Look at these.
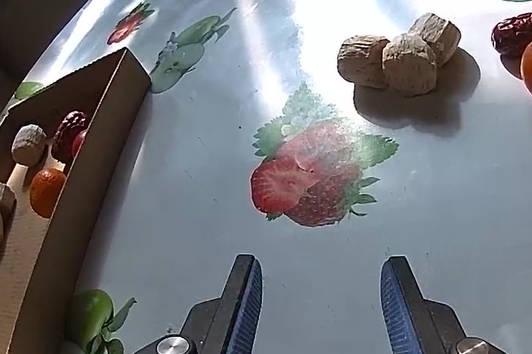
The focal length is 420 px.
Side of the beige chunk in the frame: right.
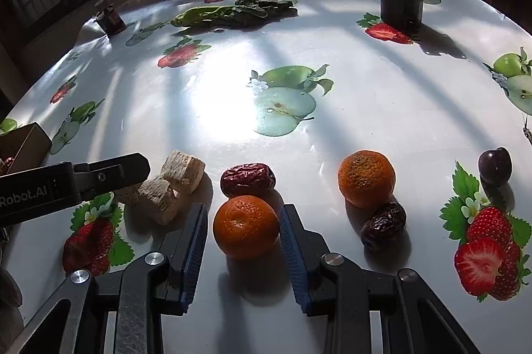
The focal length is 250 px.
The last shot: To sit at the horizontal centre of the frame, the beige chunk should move right.
